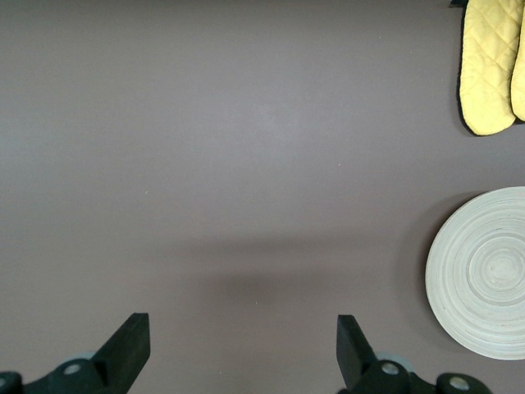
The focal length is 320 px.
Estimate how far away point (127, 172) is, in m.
0.558
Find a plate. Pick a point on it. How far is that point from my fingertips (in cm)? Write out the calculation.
Where the fingertips would meet: pixel (245, 320), depth ≈ 16.4 cm
Plate: pixel (474, 279), depth ≈ 54.8 cm
Ahead = object depth - fingertip depth = 54.8 - 16.4 = 38.4 cm
Right of the fingertips ≈ 37.5 cm
Down from the fingertips ≈ 7.5 cm
Distance = √(ahead² + right² + down²) = √(38.4² + 37.5² + 7.5²) = 54.2 cm
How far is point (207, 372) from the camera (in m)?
0.587
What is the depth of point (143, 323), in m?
0.146
